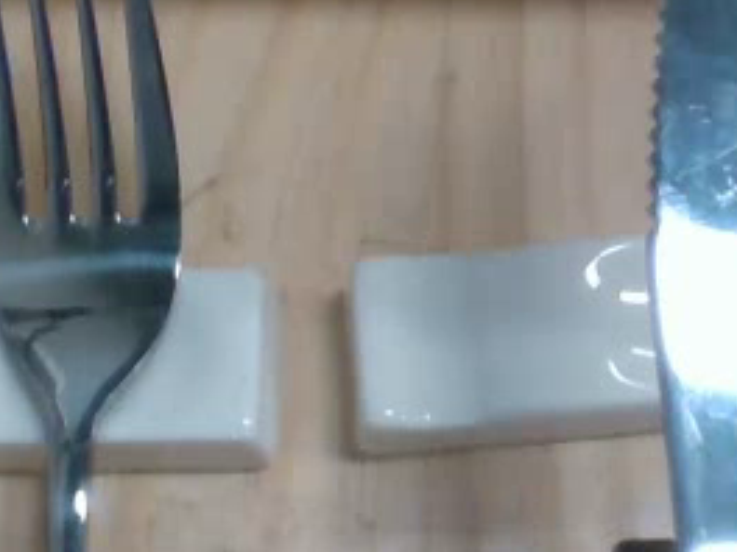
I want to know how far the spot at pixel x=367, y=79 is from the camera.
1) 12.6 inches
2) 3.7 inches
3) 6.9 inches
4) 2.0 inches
1
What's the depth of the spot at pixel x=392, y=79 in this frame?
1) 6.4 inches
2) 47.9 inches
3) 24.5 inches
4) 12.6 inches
4
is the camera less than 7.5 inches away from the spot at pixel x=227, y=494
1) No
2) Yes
1
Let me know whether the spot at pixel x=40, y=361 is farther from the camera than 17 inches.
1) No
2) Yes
1
